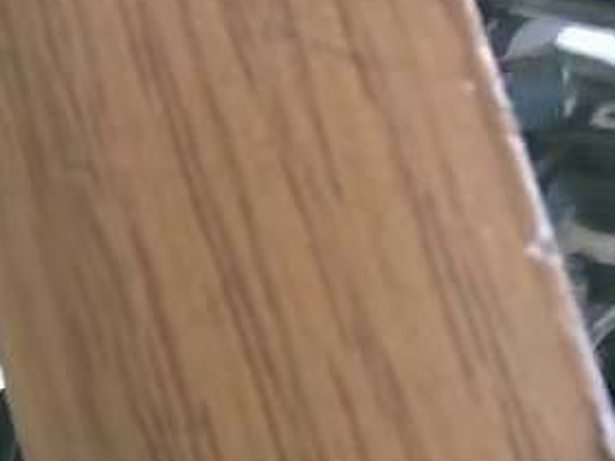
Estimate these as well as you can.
Q1. In this picture, how far from the camera is the surface at (528, 442), in millimetres? Roughly is fine. Just the number.
A1. 60

Q2. Is the surface at (457, 418) less than 90 millimetres from the camera? Yes or no?
A2. yes

Q3. Let me check the distance from the surface at (132, 255) to the surface at (552, 156). [millimetres] Roughly is fine. Just the number.
A3. 273

Q4. How far would I have to move to get from the surface at (457, 418) to the surface at (528, 442) in a straight line, in millimetres? Roughly is fine. Just the number.
A4. 5

Q5. From this vantage point, how far off is the surface at (552, 156), in millimetres? Roughly is fine. Just the number.
A5. 313

Q6. distance the surface at (108, 124) and the surface at (508, 143)
[millimetres] Roughly is fine. Just the number.
A6. 27

Q7. How far from the camera would you say the surface at (508, 143) is, in millimetres? Roughly is fine. Just the number.
A7. 61

Q8. quick q: the surface at (108, 124) under 80 millimetres from the cam? Yes or no?
A8. yes

